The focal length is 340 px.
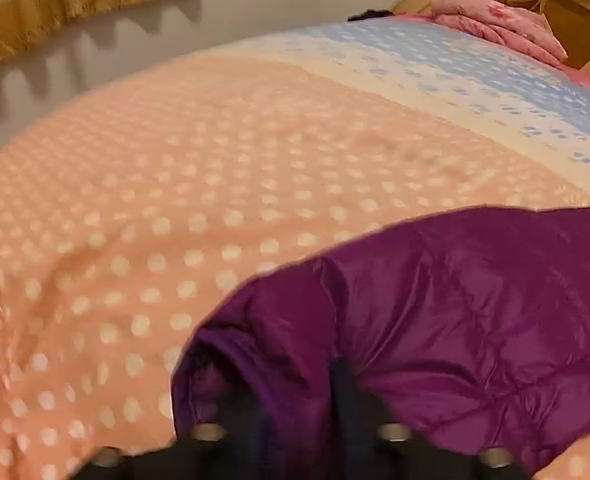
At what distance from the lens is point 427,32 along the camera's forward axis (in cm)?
81.7

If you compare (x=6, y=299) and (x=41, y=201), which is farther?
(x=41, y=201)

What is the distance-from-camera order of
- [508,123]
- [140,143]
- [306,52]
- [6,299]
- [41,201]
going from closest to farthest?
[6,299], [41,201], [140,143], [508,123], [306,52]

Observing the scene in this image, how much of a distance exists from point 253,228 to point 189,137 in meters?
0.125

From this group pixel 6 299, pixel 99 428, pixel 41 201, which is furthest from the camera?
pixel 41 201

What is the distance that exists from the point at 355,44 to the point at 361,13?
1596mm

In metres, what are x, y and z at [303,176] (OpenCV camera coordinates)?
(0.005, -0.039, 0.211)

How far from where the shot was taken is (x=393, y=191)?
206 mm

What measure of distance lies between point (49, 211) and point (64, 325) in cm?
9.9

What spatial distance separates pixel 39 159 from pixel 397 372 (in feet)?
1.100

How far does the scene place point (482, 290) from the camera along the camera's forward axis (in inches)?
5.13

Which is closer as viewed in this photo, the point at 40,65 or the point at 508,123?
the point at 508,123

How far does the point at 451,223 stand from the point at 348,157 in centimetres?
10.0

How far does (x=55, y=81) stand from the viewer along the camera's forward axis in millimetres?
910

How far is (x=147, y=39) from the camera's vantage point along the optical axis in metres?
1.136

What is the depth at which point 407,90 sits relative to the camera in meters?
0.365

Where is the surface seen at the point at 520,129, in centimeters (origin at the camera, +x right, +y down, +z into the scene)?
(26.1, -13.7, 32.1)

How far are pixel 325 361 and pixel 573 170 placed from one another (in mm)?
352

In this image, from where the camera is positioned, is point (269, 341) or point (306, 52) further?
point (306, 52)

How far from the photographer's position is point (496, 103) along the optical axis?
377 mm

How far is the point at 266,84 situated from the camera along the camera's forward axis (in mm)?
347

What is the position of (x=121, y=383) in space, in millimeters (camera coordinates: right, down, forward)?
(-72, 57, 118)

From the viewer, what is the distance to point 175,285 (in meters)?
0.147
